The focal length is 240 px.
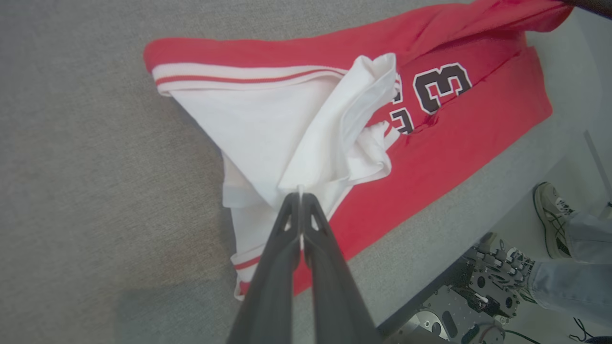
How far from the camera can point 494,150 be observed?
0.245 meters

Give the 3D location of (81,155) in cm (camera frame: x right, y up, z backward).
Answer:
(-13.4, 0.7, -13.8)

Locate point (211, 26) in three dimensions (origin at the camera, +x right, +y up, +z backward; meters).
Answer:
(-0.070, 0.105, -0.173)

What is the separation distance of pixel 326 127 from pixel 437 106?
15.9 cm

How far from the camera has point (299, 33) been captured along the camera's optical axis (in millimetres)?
192

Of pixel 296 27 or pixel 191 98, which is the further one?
pixel 296 27

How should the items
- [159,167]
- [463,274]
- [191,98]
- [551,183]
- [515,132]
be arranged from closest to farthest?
[191,98], [159,167], [515,132], [463,274], [551,183]

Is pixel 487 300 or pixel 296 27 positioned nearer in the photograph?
pixel 296 27

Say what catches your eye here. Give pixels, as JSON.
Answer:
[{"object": "sleeve", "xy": [306, 129]}]

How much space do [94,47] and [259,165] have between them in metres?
0.143

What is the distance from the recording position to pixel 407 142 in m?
0.204

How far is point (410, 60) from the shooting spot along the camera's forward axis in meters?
0.221

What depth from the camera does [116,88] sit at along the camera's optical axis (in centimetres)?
14.9

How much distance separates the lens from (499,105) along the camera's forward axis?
252mm

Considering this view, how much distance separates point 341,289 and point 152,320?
5.47 inches

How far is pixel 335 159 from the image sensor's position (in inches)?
4.87

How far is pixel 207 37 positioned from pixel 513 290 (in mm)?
773

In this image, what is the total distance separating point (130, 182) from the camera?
0.143 metres
